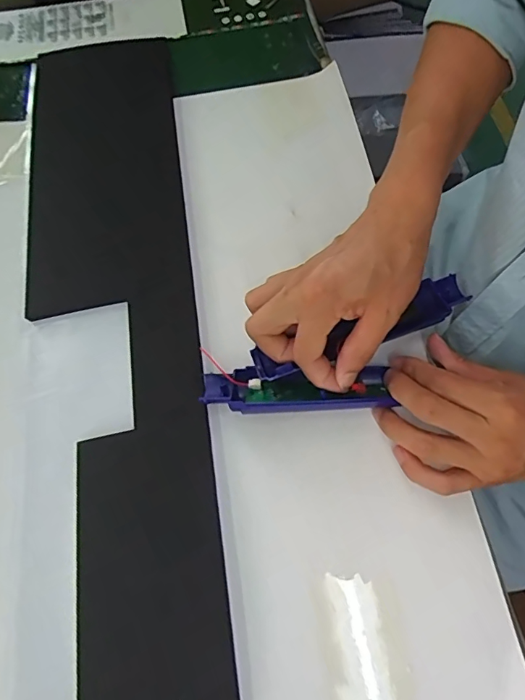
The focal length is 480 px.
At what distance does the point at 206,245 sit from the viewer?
0.42 metres

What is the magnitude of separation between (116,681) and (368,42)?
4.470ft

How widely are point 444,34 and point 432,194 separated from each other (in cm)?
13.9

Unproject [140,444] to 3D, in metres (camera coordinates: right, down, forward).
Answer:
(-0.083, 0.064, 0.363)

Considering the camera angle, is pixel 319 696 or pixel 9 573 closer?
pixel 319 696

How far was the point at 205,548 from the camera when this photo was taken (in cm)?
35.1

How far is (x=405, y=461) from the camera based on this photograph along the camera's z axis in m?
0.32

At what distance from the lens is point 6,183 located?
46.0 cm

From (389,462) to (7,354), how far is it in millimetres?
302

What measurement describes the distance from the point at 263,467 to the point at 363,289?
153 mm

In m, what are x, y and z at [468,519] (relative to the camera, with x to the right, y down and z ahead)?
(0.140, 0.113, 0.320)

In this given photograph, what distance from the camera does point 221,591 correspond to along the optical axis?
1.123 ft

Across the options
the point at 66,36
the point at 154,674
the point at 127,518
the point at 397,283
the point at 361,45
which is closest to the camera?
the point at 397,283

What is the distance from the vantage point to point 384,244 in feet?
0.94

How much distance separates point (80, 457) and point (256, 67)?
15.99 inches

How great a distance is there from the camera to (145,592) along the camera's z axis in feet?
1.12

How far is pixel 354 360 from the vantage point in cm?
32.1

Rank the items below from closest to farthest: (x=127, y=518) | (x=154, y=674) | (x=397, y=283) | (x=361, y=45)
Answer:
(x=397, y=283) → (x=154, y=674) → (x=127, y=518) → (x=361, y=45)

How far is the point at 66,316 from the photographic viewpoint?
404mm

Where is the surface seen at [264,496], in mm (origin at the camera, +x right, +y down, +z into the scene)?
(5, 102, 355)

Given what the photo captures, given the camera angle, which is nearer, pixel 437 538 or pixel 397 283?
pixel 397 283

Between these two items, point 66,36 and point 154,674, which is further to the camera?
point 66,36

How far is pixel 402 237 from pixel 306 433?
15.8 centimetres
